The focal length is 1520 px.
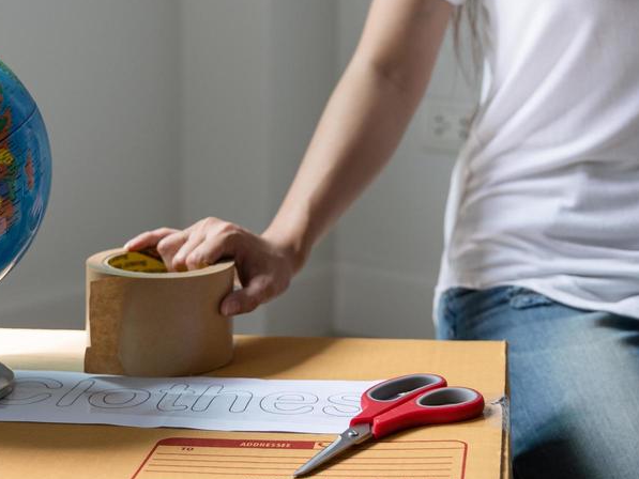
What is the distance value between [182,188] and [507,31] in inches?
48.2

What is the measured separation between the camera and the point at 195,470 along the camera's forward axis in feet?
3.11

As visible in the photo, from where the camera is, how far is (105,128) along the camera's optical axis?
2.52m

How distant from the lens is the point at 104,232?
2546mm

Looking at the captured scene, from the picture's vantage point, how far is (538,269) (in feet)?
4.94

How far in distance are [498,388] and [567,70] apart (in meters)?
0.50

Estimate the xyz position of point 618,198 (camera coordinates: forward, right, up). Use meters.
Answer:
(1.51, 0.30, 0.04)

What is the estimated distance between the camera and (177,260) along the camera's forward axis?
3.95 feet

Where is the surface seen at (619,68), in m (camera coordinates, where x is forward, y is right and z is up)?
(1.51, 0.30, 0.17)

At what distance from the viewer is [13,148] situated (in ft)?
3.32

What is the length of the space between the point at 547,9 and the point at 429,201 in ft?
3.54

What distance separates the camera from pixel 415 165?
2.58 m

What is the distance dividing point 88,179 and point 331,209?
114 centimetres

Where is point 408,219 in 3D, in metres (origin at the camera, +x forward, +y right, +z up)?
(2.60, 0.15, 0.03)

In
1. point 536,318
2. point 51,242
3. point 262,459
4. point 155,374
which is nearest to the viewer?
point 262,459

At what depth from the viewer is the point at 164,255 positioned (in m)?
1.22

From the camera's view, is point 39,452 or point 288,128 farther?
point 288,128

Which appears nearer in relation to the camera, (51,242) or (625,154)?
(625,154)

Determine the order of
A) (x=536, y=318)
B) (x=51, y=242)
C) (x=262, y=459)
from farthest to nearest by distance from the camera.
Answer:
(x=51, y=242) → (x=536, y=318) → (x=262, y=459)

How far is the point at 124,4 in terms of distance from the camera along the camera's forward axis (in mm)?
2522

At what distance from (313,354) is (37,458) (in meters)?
0.30

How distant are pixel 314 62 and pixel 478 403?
164 centimetres

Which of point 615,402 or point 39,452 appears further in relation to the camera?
point 615,402
